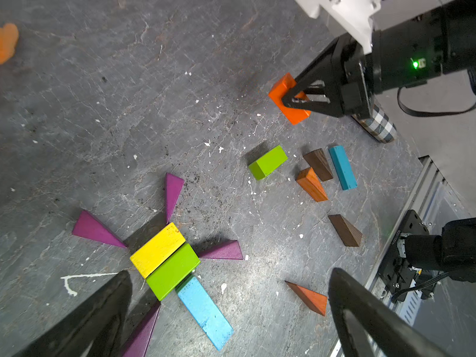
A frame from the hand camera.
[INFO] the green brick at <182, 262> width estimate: 0.030 m
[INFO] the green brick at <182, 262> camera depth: 0.245 m
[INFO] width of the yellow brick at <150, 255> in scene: 0.029 m
